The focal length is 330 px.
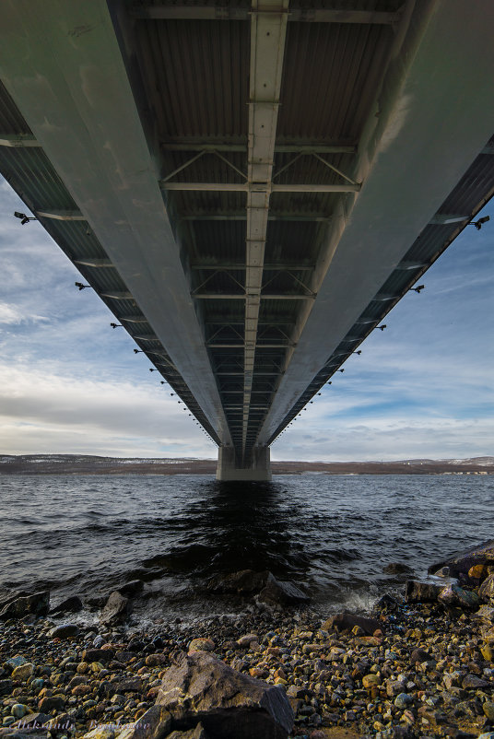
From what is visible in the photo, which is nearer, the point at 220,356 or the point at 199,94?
the point at 199,94

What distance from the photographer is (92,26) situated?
387cm

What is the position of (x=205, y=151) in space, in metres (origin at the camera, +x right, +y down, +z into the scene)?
(-0.79, -4.12, 6.31)

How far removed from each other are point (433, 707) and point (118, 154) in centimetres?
829

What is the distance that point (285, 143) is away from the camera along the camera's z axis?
6.35 metres

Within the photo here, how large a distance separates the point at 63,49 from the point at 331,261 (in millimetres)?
6207

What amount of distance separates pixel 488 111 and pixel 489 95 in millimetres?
255

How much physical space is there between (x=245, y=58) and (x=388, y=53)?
2137 mm

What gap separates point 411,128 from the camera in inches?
198

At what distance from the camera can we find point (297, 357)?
14.8m

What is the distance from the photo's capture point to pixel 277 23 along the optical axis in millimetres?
3916

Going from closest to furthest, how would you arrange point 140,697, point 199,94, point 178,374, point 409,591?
1. point 140,697
2. point 199,94
3. point 409,591
4. point 178,374

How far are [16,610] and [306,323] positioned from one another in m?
10.4

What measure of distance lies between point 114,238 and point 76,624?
785cm

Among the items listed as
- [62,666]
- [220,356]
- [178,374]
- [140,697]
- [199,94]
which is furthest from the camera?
[178,374]

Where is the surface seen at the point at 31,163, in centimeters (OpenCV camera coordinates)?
(-433, -414, 671)

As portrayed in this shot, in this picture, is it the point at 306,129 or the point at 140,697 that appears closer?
the point at 140,697

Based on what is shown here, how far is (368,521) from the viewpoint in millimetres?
19281

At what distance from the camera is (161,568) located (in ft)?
32.7

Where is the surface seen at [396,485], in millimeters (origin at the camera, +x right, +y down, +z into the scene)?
(30858, 23832, 68750)

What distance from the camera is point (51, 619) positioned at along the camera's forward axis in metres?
6.42

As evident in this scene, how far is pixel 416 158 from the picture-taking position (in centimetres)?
554

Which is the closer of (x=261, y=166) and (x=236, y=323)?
(x=261, y=166)
